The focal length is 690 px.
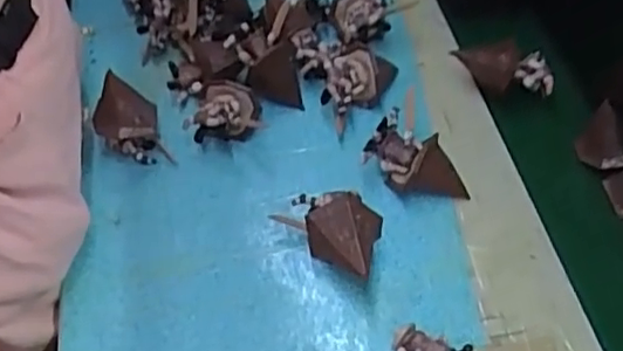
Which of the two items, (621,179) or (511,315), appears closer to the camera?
(511,315)

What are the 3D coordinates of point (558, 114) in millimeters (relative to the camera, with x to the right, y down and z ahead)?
(253, -63, 711)

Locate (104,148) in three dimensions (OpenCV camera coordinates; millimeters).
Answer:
(-216, -29, 724)

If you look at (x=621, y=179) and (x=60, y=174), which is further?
(x=621, y=179)

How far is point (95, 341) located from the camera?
0.600 metres

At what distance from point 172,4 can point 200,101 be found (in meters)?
0.138

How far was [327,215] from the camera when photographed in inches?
23.42

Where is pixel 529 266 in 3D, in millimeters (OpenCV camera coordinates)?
(195, 81, 619)

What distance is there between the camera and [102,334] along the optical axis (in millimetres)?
601

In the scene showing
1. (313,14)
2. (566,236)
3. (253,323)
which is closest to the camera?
(253,323)

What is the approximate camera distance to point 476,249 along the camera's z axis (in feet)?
2.090

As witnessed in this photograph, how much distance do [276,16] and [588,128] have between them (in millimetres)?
340

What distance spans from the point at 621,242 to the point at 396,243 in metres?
0.212

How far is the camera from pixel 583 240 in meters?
0.673

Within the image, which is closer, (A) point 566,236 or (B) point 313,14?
(A) point 566,236

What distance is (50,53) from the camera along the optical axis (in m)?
0.552

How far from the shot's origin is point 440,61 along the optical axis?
80.2cm

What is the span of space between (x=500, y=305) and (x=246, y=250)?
232 millimetres

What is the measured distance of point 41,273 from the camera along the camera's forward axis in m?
0.566

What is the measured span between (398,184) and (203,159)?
204 millimetres

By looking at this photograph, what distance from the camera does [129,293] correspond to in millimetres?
623

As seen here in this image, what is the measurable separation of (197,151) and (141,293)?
6.50 inches

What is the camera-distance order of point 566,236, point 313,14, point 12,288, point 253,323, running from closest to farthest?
point 12,288, point 253,323, point 566,236, point 313,14
